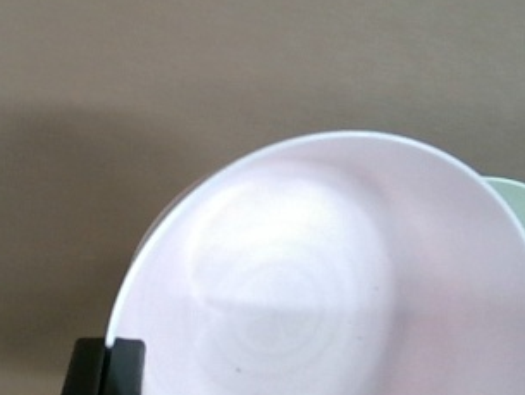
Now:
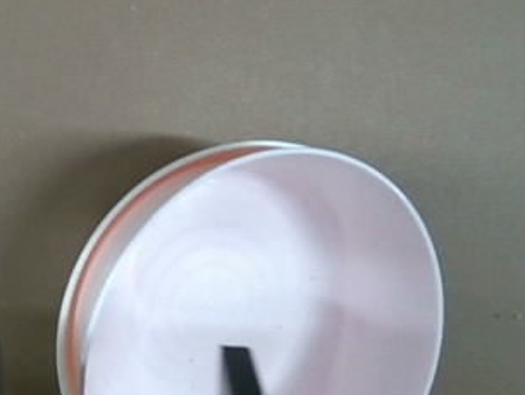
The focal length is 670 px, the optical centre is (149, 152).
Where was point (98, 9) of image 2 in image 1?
[344, 72]
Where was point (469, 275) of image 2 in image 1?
out of view
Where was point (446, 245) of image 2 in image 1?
out of view
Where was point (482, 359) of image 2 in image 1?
out of view
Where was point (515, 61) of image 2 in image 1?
out of view
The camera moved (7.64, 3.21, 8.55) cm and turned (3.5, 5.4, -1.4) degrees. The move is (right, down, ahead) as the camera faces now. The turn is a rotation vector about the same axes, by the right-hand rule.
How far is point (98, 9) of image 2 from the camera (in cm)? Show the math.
In image 1: (344, 72)
Lens distortion: small
Without the rotation = (344, 72) rotated by (-3.5, -5.4, 1.4) degrees = (278, 119)
Shift in x = 278 - 98 = 180 px
Pixels from centre = 278 - 149 = 129 px
Depth = (focal length × move right - pixels from centre × move ahead) / shift = (670 × 7.64 - 129 × 8.55) / 180 = (5118.8 - 1102.95) / 180 = 4015.85 / 180 = 22.3 cm
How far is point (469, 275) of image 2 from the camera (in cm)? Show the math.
In image 1: out of view, so can't triangulate
Estimated depth ≈ 26.1 cm
